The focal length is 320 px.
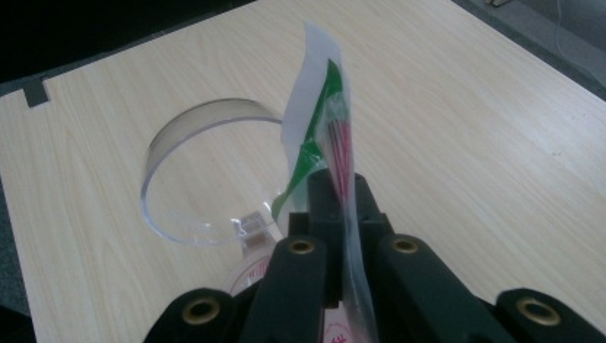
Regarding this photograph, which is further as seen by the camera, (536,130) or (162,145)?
(536,130)

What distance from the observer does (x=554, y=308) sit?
0.183ft

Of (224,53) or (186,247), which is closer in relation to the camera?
(186,247)

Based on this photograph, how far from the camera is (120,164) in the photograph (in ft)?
1.046

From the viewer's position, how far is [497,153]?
32.6cm

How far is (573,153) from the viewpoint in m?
0.327

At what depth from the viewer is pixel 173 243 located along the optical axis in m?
0.279

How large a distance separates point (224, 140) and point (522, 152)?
1.016ft

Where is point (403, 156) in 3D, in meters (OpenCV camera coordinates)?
(0.103, -0.015, 0.323)

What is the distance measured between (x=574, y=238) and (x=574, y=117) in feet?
0.493

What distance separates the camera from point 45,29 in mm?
710

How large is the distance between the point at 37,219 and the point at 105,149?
0.285ft

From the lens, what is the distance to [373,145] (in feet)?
1.083

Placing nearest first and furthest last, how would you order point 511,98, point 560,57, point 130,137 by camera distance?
point 130,137 → point 511,98 → point 560,57

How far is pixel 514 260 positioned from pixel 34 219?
432mm

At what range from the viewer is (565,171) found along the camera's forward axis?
316 millimetres

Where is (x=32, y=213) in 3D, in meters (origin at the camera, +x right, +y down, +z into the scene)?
(-0.251, 0.039, 0.293)
